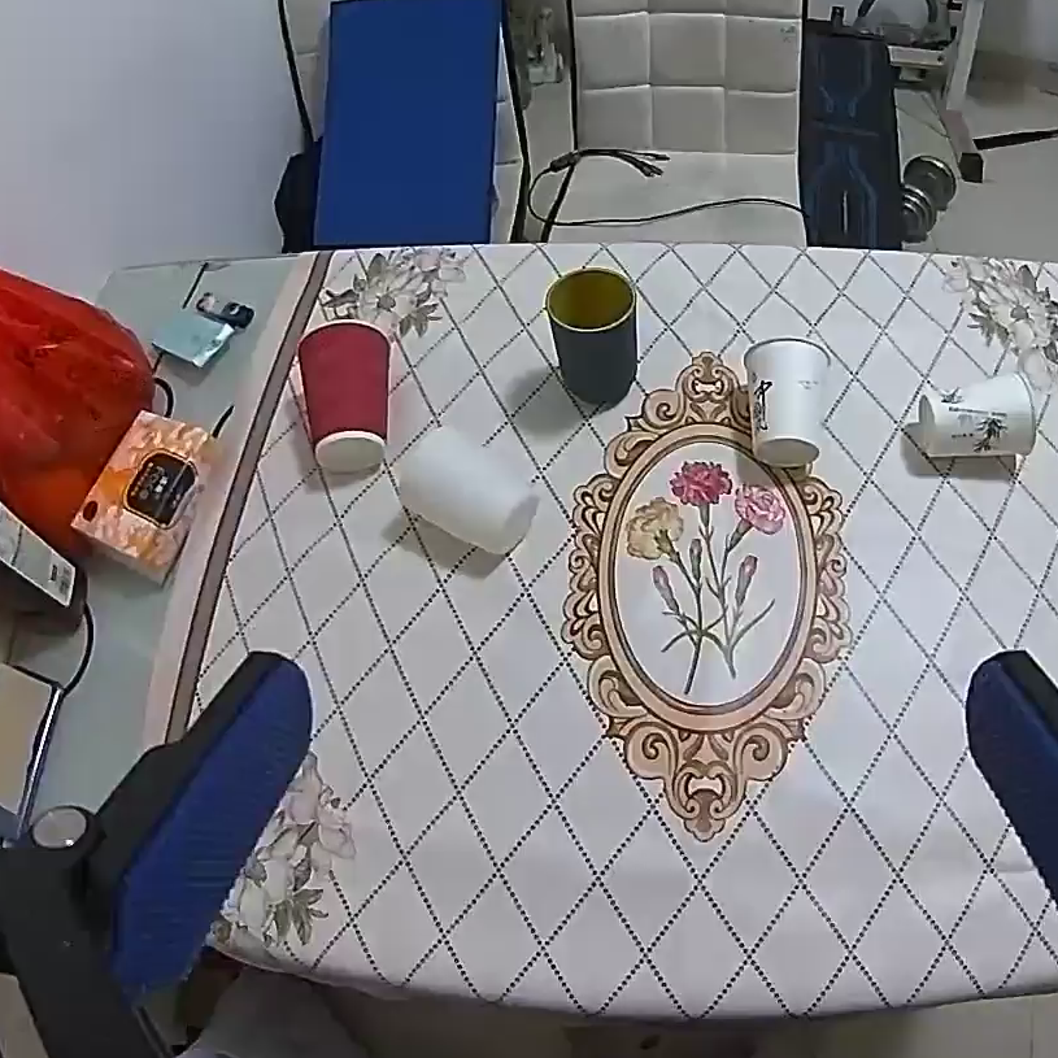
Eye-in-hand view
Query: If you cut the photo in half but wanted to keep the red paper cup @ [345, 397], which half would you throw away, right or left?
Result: right
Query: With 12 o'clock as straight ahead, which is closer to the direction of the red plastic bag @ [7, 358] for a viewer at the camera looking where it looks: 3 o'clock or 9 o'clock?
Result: 9 o'clock
